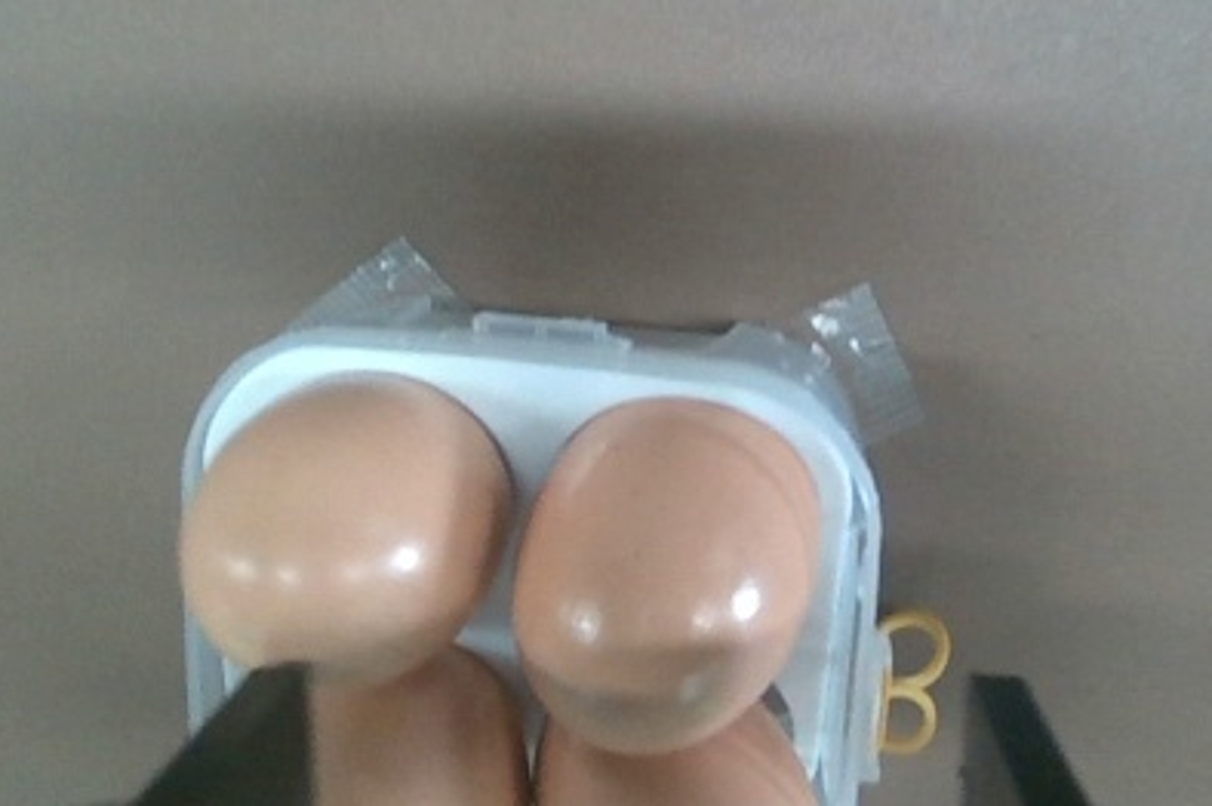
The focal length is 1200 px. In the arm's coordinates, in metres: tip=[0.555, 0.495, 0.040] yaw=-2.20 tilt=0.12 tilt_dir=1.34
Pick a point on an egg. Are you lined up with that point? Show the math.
Egg: pixel (665, 564)
Going straight down, the gripper lands at: (649, 708)
Gap right in the picture ≈ 0.004 m
Gap up in the picture ≈ 0.025 m
Picture right, in the arm's axes = (cos(yaw), sin(yaw)) = (cos(-2.20), sin(-2.20)) = (-0.589, -0.808)
Picture up, in the arm's axes = (-sin(yaw), cos(yaw)) = (0.808, -0.589)
Move = gap right × picture right + gap up × picture up = 0.004 × (-0.589, -0.808) + 0.025 × (0.808, -0.589) = (0.018, -0.018) m
Target = tip + move = (0.555, 0.495) + (0.018, -0.018) = (0.573, 0.477) m
Distance to move = √(0.018² + (-0.018)²) = 0.025 m
Lined up (within 0.02 m)? 0.025 ≥ 0.02, so no
